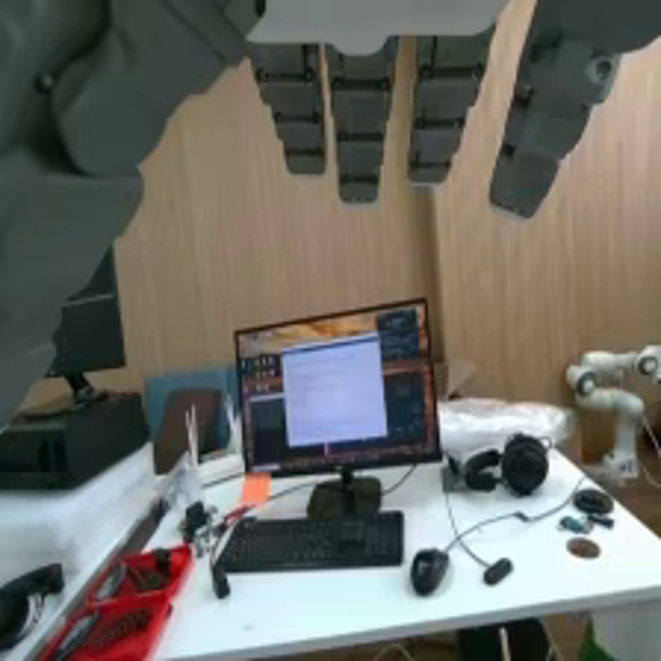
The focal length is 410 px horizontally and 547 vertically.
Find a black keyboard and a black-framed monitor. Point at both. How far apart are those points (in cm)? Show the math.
Black keyboard: at (287, 544), depth ≈ 93.9 cm
Black-framed monitor: at (346, 393), depth ≈ 105.6 cm
Difference in the image plane ≈ 28.8 cm
Depth difference = 105.6 − 93.9 = 11.7 cm
Straight-line distance = √(difference in the image plane² + depth difference²) = √(28.8² + 11.7²) = 31.1 cm
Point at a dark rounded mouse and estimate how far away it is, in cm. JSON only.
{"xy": [429, 568], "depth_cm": 77.3}
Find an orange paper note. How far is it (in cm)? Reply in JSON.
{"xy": [255, 485], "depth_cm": 108.1}
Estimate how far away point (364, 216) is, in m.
2.56
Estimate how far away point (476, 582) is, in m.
0.76
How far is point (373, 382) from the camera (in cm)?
104.4
